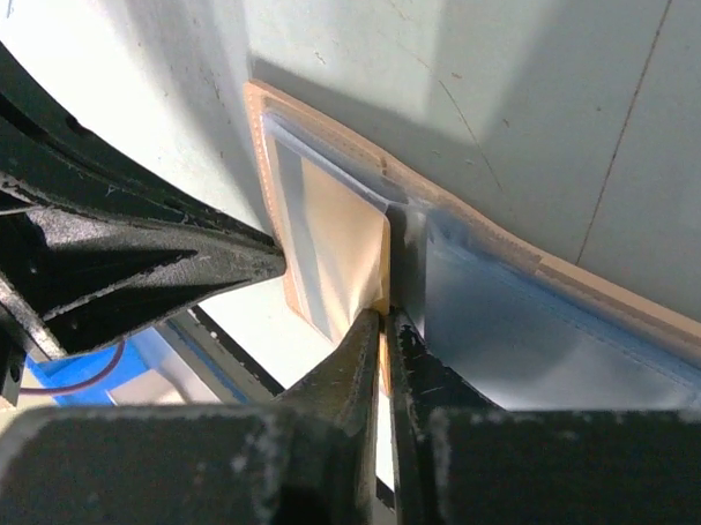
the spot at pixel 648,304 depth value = 88 mm
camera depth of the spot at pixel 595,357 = 100 mm
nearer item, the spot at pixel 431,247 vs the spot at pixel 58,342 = The spot at pixel 431,247
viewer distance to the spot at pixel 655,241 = 81 mm
